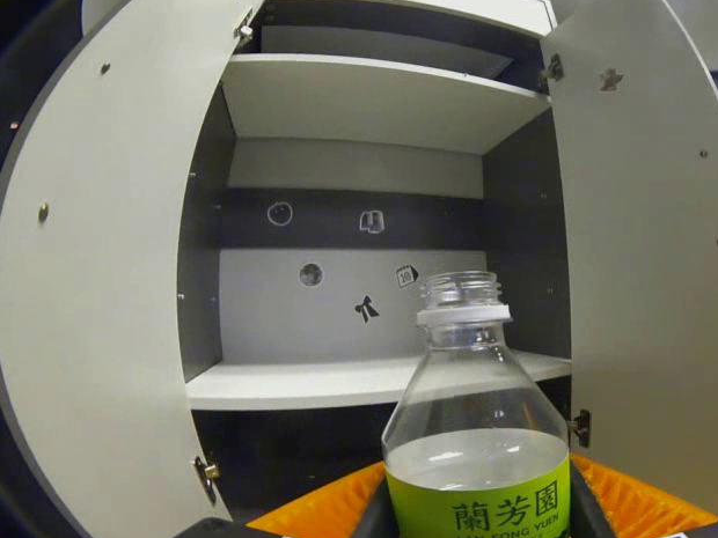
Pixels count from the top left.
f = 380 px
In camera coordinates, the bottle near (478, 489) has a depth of 8.4 centimeters.
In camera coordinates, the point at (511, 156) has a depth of 59.0 centimeters.
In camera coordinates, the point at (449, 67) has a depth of 62.1 centimeters.
